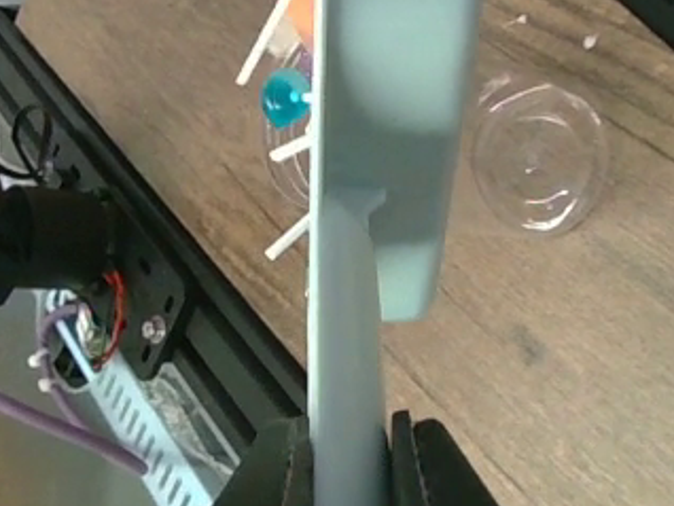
what is distance of the point at (609, 339) to the camera
[a] 305 mm [b] 157 mm
=> [a]
Give me the range from the camera to the point at (251, 153).
[a] 451 mm [b] 109 mm [c] 222 mm
=> [a]
Depth reading at the point at (441, 479)?
[a] 55 mm [b] 78 mm
=> [b]
Depth order question: does the point at (111, 96) come after the point at (295, 244) going away from the camera?
[a] Yes [b] No
=> [a]
Estimate how far the point at (227, 293) lies from the point at (251, 153) in the physical scene.
[a] 184 mm [b] 119 mm [c] 78 mm [d] 283 mm
=> [c]
Which is the more faraway one, the point at (658, 89) or the point at (227, 293)?
[a] the point at (227, 293) [b] the point at (658, 89)
=> [a]
What's the as-the-crow-flies distance from the point at (441, 479) to the point at (658, 89)?
[a] 548 mm [b] 118 mm [c] 254 mm
=> [c]
